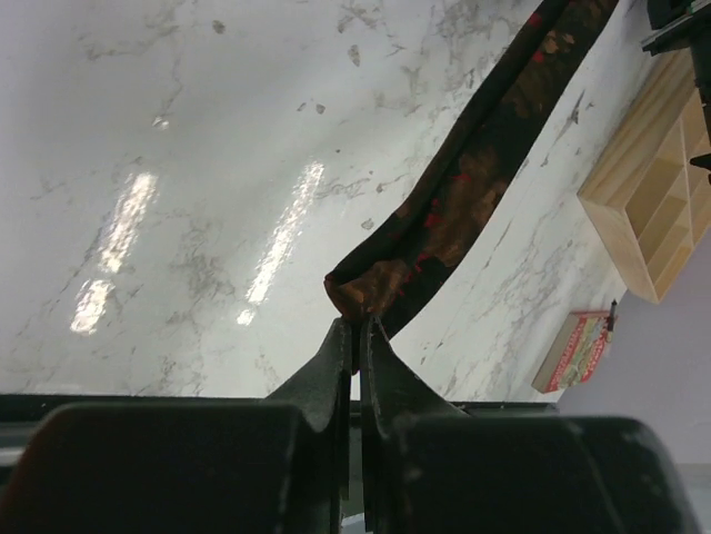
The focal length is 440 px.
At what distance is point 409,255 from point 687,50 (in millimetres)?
483

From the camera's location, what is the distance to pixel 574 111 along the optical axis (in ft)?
1.304

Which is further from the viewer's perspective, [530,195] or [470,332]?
[470,332]

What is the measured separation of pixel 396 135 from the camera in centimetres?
27.3

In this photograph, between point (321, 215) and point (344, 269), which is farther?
point (321, 215)

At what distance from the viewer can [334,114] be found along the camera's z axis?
239mm

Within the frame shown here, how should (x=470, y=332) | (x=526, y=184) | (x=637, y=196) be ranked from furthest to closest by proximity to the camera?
(x=637, y=196)
(x=470, y=332)
(x=526, y=184)

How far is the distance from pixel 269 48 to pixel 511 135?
11.7cm

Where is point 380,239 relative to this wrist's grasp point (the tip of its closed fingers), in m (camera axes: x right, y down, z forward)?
(0.008, -0.029, 0.009)

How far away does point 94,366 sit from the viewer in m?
0.215

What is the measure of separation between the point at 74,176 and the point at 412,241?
138mm

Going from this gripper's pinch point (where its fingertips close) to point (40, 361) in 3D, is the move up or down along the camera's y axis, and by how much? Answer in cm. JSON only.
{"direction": "down", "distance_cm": 2.4}

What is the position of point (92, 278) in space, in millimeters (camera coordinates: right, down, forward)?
(-122, 4, 196)

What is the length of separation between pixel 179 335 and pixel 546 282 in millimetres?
437

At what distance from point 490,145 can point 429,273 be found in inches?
2.34

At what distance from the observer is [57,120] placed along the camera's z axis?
163 millimetres

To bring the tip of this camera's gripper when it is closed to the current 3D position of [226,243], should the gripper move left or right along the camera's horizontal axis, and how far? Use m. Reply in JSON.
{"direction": "left", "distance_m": 0.070}

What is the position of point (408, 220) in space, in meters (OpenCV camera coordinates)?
(0.017, -0.018, 0.161)

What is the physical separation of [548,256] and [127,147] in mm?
449

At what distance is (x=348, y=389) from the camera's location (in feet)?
0.276

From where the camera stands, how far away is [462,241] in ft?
0.562

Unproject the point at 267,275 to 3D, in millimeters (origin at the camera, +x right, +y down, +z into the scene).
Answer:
(-56, 4, 258)

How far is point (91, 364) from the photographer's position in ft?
0.700

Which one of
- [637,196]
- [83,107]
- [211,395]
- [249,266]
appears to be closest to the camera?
[83,107]

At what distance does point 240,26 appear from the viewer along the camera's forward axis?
0.189m

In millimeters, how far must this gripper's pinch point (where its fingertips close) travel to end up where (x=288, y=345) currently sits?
157

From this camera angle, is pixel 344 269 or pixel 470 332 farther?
pixel 470 332
